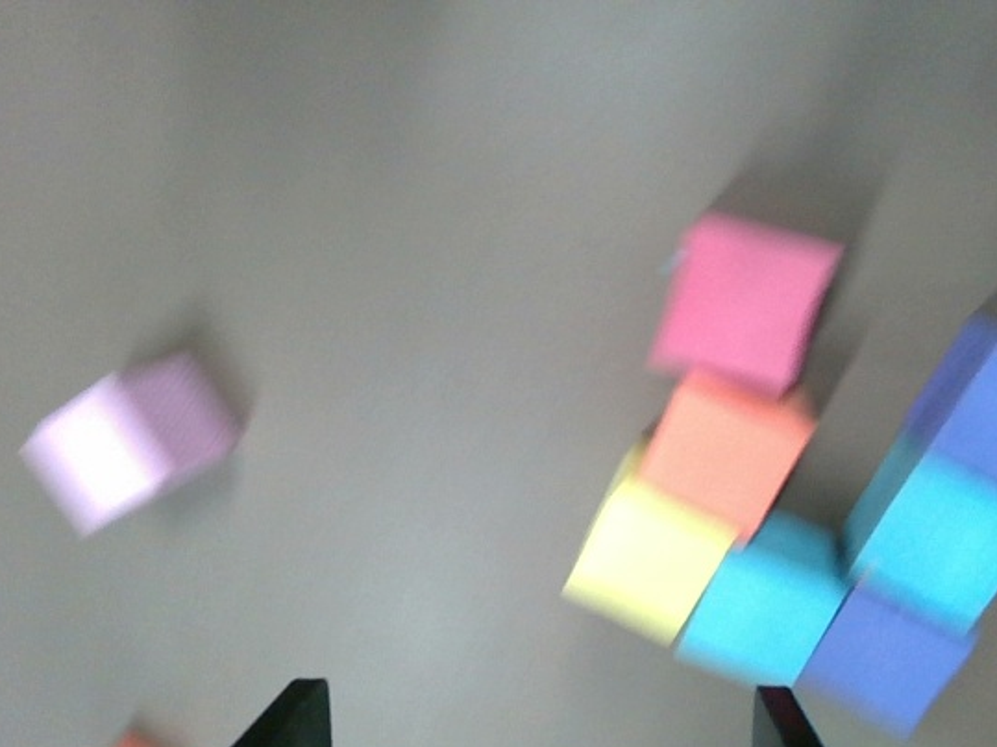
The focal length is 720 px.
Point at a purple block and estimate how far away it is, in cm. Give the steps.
Location: (152, 424)
Opposite edges: (96, 385), (162, 493)
Size in the image = √((162 − 96)² + (493 − 385)²) = 127 px
True size ≈ 6.3 cm
Distance from the camera = focal length × true size ÷ size in the image = 720 × 6.3 ÷ 127 = 35.7 cm
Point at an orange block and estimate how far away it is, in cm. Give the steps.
Location: (724, 452)
Opposite edges: (667, 407), (787, 476)
Size in the image = √((787 − 667)² + (476 − 407)²) = 138 px
True size ≈ 6.0 cm
Distance from the camera = focal length × true size ÷ size in the image = 720 × 6.0 ÷ 138 = 31.3 cm
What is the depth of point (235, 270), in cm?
39.3
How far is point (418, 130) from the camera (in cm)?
35.1
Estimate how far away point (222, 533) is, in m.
0.454
